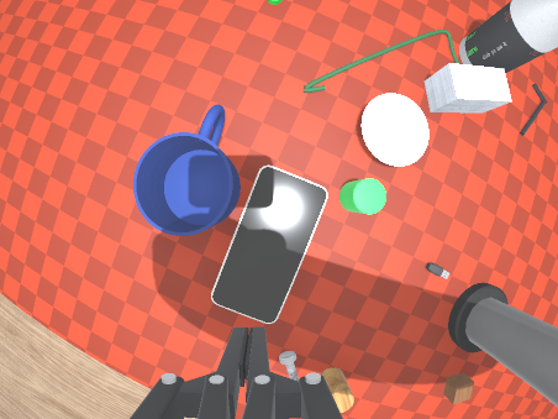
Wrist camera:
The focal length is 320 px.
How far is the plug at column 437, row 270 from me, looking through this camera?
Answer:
337 mm
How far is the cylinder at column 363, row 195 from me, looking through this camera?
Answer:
287 mm
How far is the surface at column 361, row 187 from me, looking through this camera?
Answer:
286 mm
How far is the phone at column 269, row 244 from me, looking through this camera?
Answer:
332 mm
